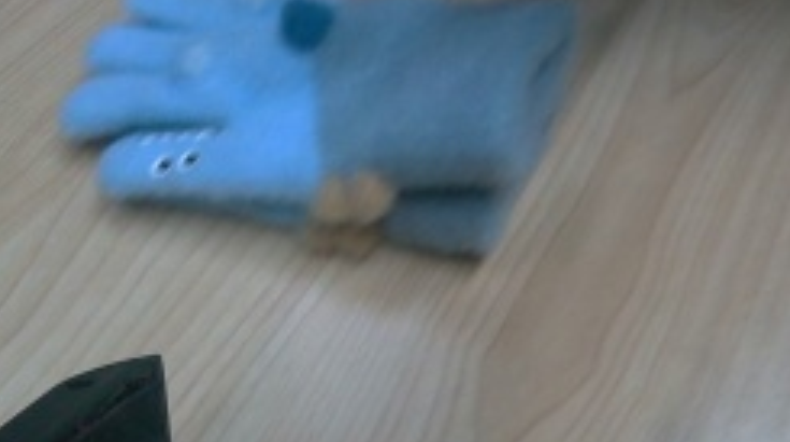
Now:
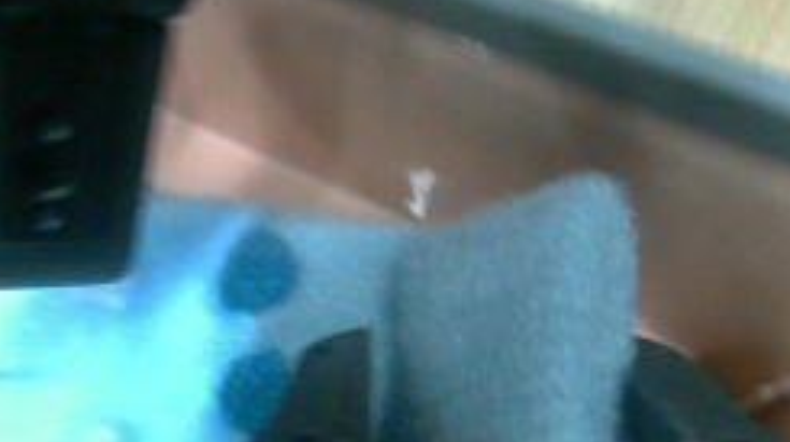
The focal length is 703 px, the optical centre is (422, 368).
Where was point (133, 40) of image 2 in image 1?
moved
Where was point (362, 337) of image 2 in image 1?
moved
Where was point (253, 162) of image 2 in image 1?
out of view
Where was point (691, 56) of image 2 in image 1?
out of view
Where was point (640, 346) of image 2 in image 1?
moved
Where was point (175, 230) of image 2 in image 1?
moved
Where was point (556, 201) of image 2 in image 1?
moved
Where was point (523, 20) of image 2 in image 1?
out of view
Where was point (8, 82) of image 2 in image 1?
moved
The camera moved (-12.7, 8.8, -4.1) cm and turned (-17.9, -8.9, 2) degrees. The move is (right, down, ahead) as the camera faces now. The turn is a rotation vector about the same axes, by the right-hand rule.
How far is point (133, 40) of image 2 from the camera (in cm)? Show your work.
In image 1: it moved, so can't triangulate
Depth by eye ≈ 6.3 cm
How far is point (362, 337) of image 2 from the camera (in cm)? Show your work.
In image 1: it moved, so can't triangulate
Depth by eye ≈ 10.1 cm
